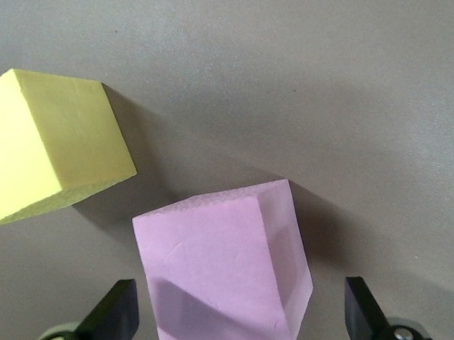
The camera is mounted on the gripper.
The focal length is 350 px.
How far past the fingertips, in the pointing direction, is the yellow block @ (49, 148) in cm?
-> 0.9cm.
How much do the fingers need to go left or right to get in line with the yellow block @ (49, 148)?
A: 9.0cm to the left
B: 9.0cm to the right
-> A: 9.0cm to the left
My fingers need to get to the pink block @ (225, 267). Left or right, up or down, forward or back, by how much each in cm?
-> 0.6cm to the left, 1.7cm up and 2.0cm back.
